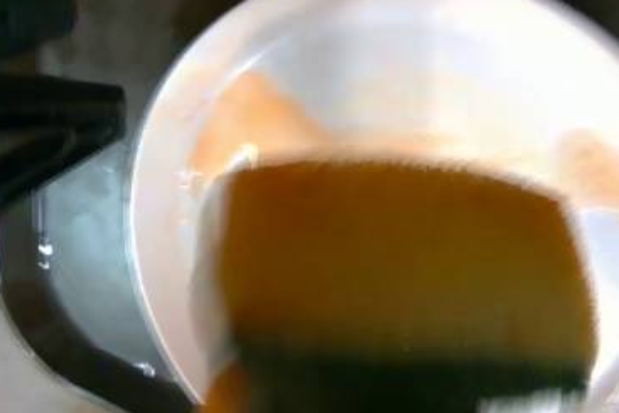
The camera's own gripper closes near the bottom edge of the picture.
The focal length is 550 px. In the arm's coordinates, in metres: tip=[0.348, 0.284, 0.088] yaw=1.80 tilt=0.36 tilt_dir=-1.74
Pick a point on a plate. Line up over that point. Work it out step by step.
Plate: pixel (417, 59)
Where the gripper would land: (449, 231)
Offset right in the image: about -0.013 m
Offset up in the image: about 0.054 m
Image right, in the arm's axes = (cos(yaw), sin(yaw)) = (cos(1.80), sin(1.80)) = (-0.227, 0.974)
Image up, in the arm's axes = (-sin(yaw), cos(yaw)) = (-0.974, -0.227)
Move = offset right * image right + offset up * image up = -0.013 * (-0.227, 0.974) + 0.054 * (-0.974, -0.227) = (-0.050, -0.025) m
Target = tip + move = (0.348, 0.284) + (-0.050, -0.025) = (0.298, 0.259) m
Distance to move = sqrt((-0.050)^2 + (-0.025)^2) = 0.056 m
Lined up already (within 0.02 m)? 0.056 >= 0.02, so no
